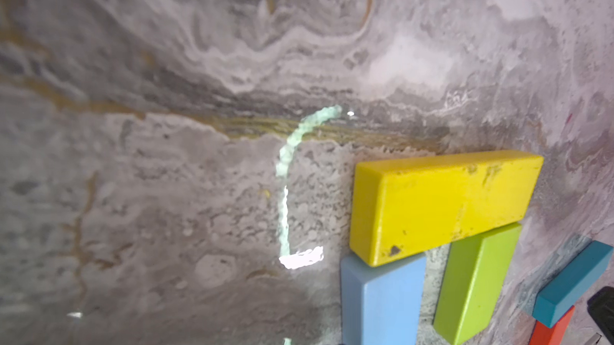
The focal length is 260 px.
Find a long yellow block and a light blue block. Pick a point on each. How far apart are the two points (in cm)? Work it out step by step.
Long yellow block: pixel (426, 202), depth ~ 8.3 cm
Light blue block: pixel (382, 290), depth ~ 8.7 cm
Offset in the image plane ~ 3.1 cm
Depth offset = 8.7 - 8.3 = 0.4 cm
Straight-line distance = sqrt(offset in the image plane**2 + depth offset**2) = sqrt(3.1**2 + 0.4**2) = 3.1 cm
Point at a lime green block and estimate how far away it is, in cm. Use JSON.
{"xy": [479, 258], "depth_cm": 11.3}
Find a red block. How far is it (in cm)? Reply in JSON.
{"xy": [546, 338], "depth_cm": 24.0}
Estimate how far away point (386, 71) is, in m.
0.076
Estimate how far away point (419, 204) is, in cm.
8.2
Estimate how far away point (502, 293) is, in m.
0.178
